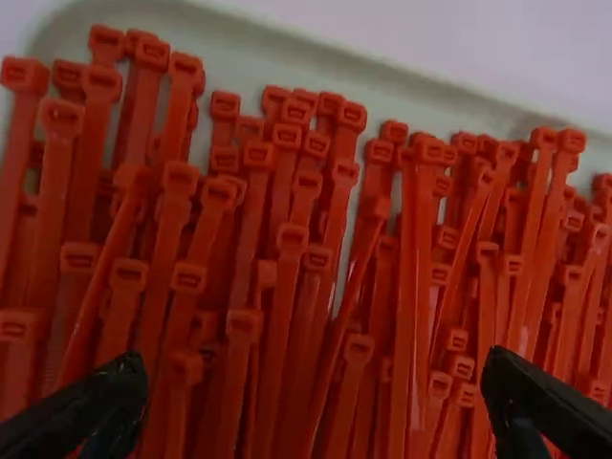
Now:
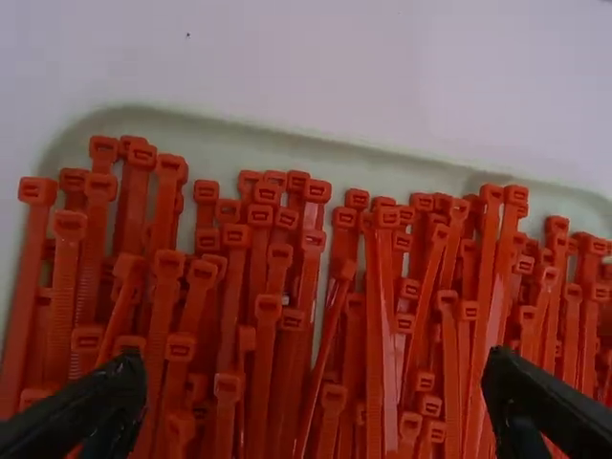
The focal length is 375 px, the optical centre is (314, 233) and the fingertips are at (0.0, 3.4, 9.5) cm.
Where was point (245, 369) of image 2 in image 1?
[262, 308]
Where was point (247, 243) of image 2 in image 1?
[271, 164]
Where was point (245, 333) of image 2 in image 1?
[264, 266]
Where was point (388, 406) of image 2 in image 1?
[417, 365]
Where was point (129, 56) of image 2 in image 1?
out of view
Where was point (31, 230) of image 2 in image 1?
[15, 124]
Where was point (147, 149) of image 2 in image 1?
[159, 46]
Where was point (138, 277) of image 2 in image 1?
[142, 192]
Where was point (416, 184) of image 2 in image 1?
[459, 122]
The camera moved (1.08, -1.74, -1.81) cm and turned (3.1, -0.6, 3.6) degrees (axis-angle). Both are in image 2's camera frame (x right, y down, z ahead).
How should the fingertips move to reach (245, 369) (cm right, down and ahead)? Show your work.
In image 1: (262, 308)
Lens distortion: small
With the camera's turn undone = (262, 308) rotated by (-3.1, 0.6, -3.6) degrees = (271, 332)
Parallax in y = 332 - 369 = -37 px
Pixels from centre = 332 - 233 = 99 px
Depth = (focal length × move down - pixels from centre × move ahead) / parallax = (375 × (-1.74) - 99 × (-1.81)) / (-37) = (-652.5 - (-179.19)) / (-37) = -473.31 / (-37) = 12.8 cm
Right of the camera = (x - centre x) × depth / focal length = (245 - 314) × 12.8 / 375 = -2.4 cm
Down from the camera = (y - centre y) × depth / focal length = (369 - 233) × 12.8 / 375 = 4.6 cm
Offset = (right, down, depth) - fingertips = (-2.4, 4.6, 12.8) - (0.0, 3.4, 9.5) = (-2.4, 1.2, 3.3) cm
Would the fingertips close on that exact spot? no
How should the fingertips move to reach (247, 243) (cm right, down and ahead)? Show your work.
In image 1: (271, 164)
Lens distortion: small
With the camera's turn undone = (271, 164) rotated by (-3.1, 0.6, -3.6) degrees = (272, 188)
Parallax in y = 188 - 243 = -55 px
Pixels from centre = 188 - 233 = -45 px
Depth = (focal length × move down - pixels from centre × move ahead) / parallax = (375 × (-1.74) - (-45) × (-1.81)) / (-55) = (-652.5 - 81.45) / (-55) = -733.95 / (-55) = 13.3 cm
Right of the camera = (x - centre x) × depth / focal length = (247 - 314) × 13.3 / 375 = -2.4 cm
Down from the camera = (y - centre y) × depth / focal length = (243 - 233) × 13.3 / 375 = 0.4 cm
Offset = (right, down, depth) - fingertips = (-2.4, 0.4, 13.3) - (0.0, 3.4, 9.5) = (-2.4, -3.0, 3.8) cm
Would the fingertips close on that exact spot? no
